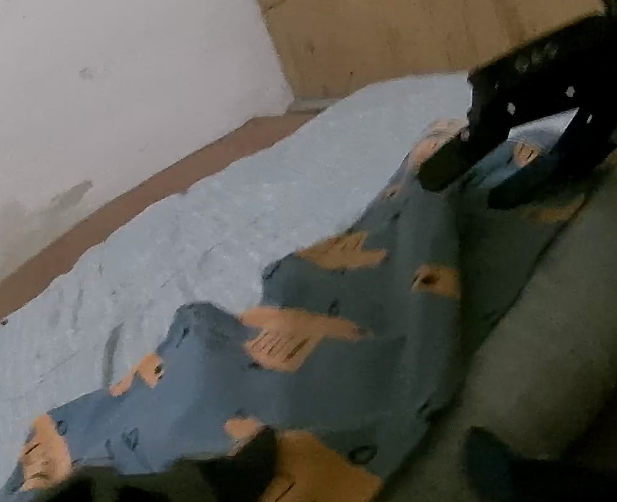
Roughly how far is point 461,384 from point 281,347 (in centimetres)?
10.7

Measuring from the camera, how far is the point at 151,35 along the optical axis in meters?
1.34

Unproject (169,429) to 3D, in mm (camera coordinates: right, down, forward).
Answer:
(-71, 84, 213)

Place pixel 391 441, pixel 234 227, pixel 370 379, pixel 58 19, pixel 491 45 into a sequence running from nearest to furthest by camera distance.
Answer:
pixel 391 441 < pixel 370 379 < pixel 234 227 < pixel 491 45 < pixel 58 19

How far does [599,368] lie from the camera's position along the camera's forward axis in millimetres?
173

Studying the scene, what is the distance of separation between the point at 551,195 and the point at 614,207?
0.140ft

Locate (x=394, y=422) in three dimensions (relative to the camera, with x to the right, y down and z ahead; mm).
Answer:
(31, 63, 164)

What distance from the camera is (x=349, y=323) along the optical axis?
0.24m

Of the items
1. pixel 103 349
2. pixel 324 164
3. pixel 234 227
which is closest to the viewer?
pixel 103 349

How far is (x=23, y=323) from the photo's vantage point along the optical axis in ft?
1.80

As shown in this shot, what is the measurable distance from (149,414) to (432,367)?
152mm

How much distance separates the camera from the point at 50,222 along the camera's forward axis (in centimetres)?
131.9

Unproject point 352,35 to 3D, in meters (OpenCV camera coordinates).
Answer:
(0.101, -0.585, 1.175)

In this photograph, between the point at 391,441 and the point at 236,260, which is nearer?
the point at 391,441

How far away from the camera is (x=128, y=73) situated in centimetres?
134.3

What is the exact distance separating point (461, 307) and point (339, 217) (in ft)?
0.67

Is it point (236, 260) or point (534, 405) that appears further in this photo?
point (236, 260)

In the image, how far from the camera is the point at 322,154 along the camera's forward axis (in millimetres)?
590

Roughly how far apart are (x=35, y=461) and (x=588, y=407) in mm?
317

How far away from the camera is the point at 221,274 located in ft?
1.29

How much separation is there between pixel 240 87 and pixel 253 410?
4.877 feet

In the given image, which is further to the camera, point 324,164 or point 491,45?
point 491,45

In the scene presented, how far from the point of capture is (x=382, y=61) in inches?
44.73
